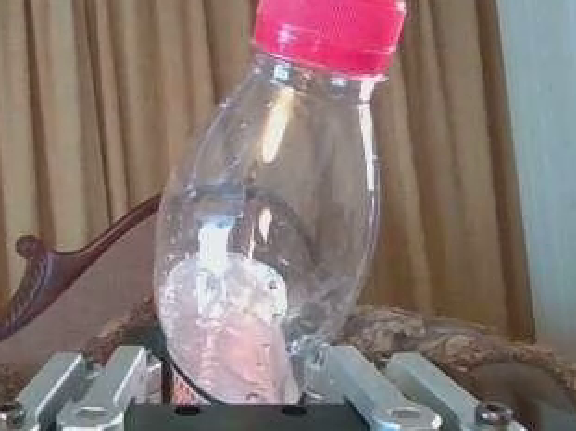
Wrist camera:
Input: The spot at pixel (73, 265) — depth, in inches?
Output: 74.7 in
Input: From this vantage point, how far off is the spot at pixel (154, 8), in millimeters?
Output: 2508 mm
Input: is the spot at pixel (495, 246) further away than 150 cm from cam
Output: Yep
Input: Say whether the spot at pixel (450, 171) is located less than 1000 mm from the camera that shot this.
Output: Nope
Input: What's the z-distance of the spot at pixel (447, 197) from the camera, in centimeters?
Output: 280.0 cm
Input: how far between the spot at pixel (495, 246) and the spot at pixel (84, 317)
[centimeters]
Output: 160.7 cm
